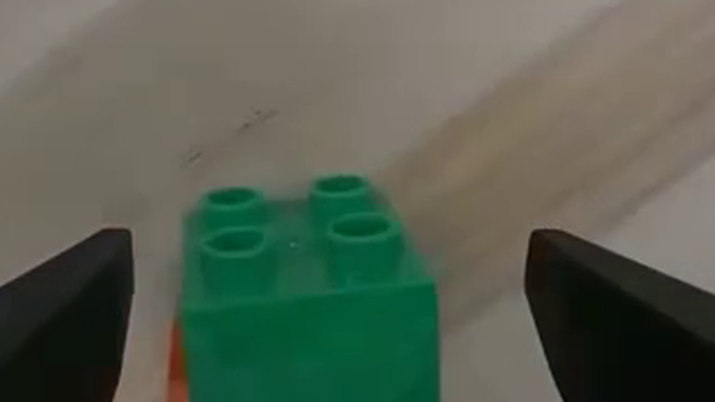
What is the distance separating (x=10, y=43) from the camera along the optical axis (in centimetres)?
9.9

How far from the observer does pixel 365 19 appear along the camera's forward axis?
0.108m

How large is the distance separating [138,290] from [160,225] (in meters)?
0.012

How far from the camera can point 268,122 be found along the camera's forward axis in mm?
111

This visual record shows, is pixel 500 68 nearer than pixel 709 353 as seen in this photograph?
No

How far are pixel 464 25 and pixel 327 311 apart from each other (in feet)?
0.167

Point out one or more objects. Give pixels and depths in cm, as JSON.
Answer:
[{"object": "green four-stud block", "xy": [304, 315], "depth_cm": 8.6}]

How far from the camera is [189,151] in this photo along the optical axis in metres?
0.110

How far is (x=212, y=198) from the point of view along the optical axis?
0.351ft

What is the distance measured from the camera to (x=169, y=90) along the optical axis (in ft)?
0.348

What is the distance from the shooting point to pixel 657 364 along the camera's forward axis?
0.082 metres

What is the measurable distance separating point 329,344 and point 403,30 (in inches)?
1.94

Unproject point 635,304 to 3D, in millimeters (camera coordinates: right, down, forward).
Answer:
(30, 11, 85)

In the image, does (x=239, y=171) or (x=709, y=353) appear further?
(x=239, y=171)

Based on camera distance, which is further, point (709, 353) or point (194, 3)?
point (194, 3)

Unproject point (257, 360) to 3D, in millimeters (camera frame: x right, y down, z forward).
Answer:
(-12, 19, 87)

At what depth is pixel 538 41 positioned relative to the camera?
0.115 m
